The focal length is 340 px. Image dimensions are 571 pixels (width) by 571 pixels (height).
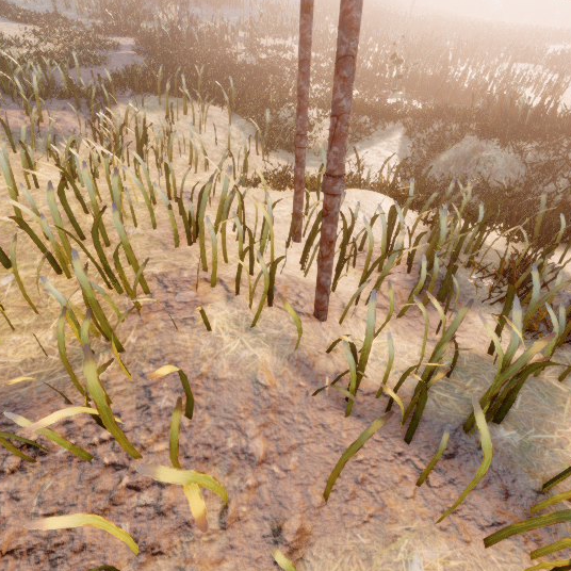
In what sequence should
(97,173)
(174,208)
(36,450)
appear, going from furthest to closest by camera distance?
(97,173)
(174,208)
(36,450)

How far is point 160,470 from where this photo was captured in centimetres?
161

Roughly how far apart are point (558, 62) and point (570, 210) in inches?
963

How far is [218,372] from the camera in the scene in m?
2.95

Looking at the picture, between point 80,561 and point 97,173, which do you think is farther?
point 97,173

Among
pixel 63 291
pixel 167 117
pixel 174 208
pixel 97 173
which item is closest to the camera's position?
pixel 63 291

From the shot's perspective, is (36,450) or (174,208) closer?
(36,450)

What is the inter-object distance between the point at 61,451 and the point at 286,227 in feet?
14.3

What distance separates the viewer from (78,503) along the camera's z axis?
228cm

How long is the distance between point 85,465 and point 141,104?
1162cm

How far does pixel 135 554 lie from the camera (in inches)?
82.5

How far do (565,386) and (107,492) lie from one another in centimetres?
430

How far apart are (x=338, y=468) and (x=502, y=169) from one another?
10.4 m

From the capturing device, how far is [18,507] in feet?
7.42

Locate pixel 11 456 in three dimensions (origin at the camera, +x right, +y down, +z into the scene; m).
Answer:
(-1.98, 1.24, 2.47)

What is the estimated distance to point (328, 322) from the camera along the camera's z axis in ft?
12.5

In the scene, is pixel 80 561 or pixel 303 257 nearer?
pixel 80 561

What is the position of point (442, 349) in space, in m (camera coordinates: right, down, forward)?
(1.35, 0.56, 2.86)

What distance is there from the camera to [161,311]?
3.45 meters

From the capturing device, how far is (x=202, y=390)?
2.83 metres

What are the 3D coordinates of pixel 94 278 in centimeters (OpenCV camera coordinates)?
(-224, -7, 409)

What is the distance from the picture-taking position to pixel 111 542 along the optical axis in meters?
2.14

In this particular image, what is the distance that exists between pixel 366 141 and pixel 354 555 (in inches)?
460
